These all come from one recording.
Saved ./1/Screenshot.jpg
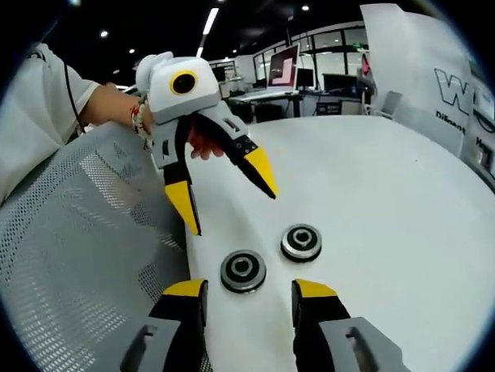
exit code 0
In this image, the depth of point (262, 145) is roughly 43 cm.
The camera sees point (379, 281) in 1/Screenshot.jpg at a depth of 11 cm.
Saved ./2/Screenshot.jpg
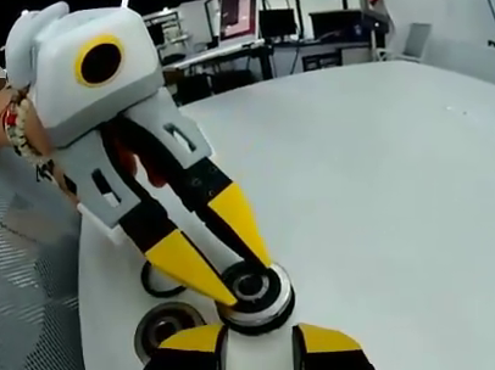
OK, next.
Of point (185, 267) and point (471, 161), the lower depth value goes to point (185, 267).
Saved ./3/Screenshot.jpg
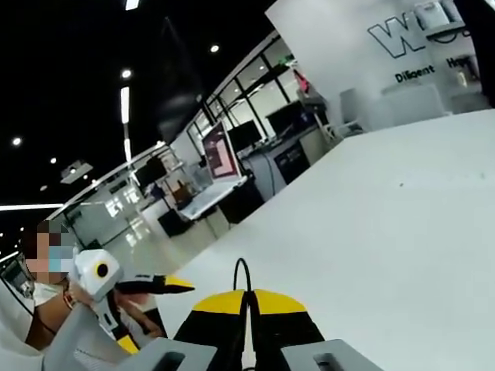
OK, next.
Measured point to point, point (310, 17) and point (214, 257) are 261 cm apart.
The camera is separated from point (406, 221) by 31 cm.
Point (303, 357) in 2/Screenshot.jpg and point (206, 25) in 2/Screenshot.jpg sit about 575 cm from each other.
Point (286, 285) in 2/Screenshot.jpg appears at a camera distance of 12 cm.
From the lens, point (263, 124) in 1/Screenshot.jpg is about 63 cm away.
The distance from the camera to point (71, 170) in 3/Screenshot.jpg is 321 cm.
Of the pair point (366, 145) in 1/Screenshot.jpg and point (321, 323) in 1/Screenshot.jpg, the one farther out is point (366, 145) in 1/Screenshot.jpg.
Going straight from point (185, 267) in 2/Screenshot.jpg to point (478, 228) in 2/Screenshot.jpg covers 21 cm.
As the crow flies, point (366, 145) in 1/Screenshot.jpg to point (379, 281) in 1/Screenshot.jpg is 41 cm.
